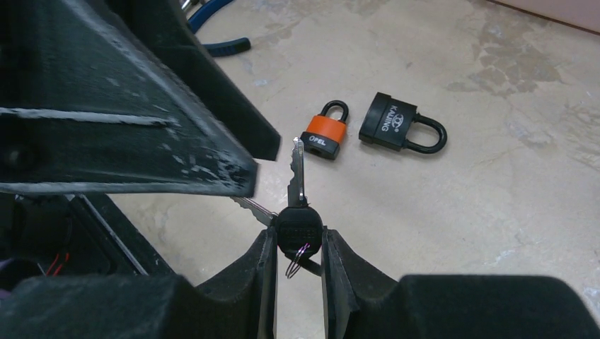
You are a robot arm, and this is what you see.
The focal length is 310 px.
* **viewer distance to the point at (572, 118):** 0.314 metres
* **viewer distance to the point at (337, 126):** 0.348 metres
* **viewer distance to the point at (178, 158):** 0.101 metres
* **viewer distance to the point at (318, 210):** 0.342 metres
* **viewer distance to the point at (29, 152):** 0.097 metres
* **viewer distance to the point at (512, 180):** 0.308 metres
